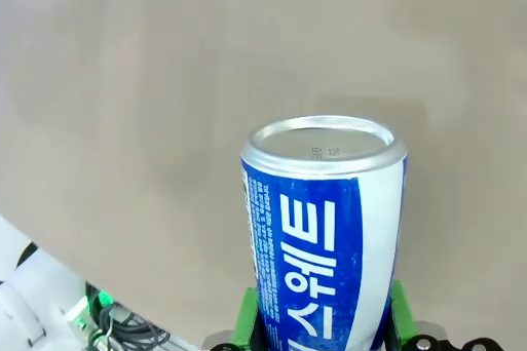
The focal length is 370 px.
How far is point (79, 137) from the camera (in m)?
0.242
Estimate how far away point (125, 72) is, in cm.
20.6
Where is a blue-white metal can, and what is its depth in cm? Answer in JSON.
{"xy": [325, 176], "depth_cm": 9.0}
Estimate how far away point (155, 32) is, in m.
0.188
